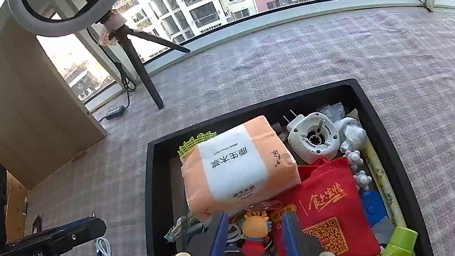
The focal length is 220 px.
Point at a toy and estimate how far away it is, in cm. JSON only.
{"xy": [254, 226], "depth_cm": 21.3}
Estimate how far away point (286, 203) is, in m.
0.217
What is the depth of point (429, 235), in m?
0.201
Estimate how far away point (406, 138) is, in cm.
26.4
